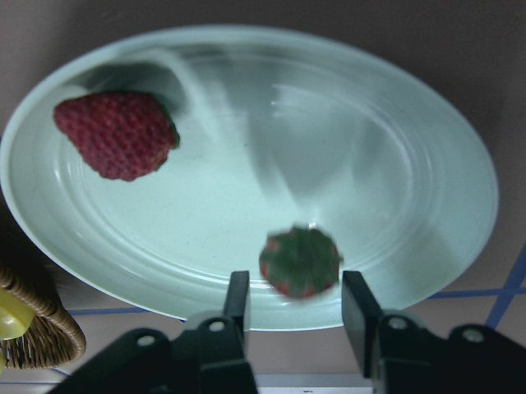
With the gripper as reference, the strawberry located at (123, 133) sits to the left.
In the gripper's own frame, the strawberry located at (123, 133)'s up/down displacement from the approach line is sixty-five millimetres up.
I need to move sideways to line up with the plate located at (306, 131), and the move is two millimetres to the right.
